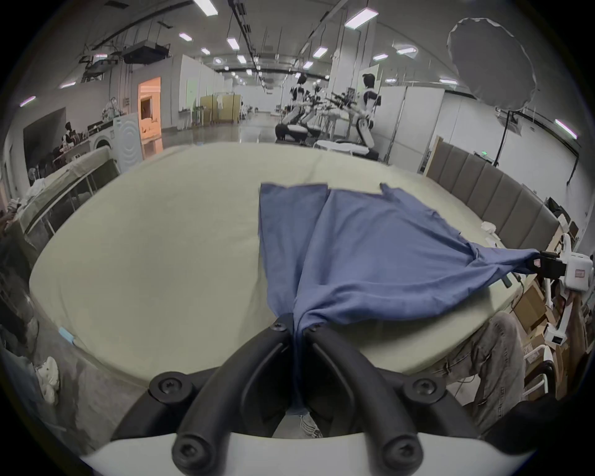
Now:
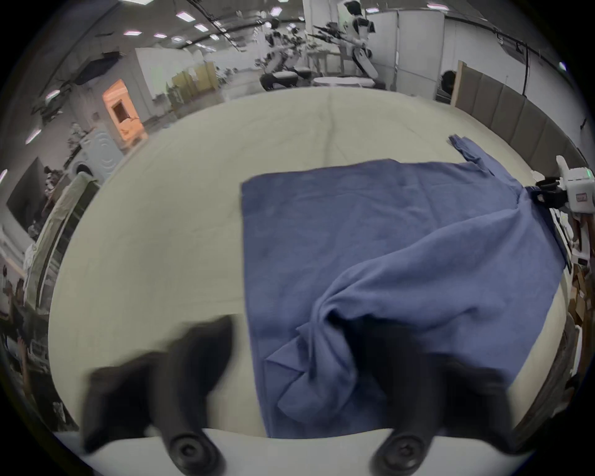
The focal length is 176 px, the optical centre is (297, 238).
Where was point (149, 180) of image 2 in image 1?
[194, 175]
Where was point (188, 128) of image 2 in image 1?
[219, 153]
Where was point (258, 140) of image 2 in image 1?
[268, 175]
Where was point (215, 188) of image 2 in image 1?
[243, 190]
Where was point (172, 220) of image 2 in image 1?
[217, 196]
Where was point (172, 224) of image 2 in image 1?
[217, 198]
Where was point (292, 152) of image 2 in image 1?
[284, 184]
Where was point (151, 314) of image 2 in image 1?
[199, 225]
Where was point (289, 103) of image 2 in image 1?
[291, 157]
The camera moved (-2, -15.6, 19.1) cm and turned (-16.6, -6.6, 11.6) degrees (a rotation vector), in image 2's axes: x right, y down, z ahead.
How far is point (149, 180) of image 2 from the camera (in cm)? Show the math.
Match in image 1: (194, 175)
Lens distortion: too large to triangulate
Depth ~ 27.6 cm
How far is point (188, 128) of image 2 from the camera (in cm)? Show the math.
Match in image 1: (219, 153)
Lens distortion: too large to triangulate
Depth ~ 44.9 cm
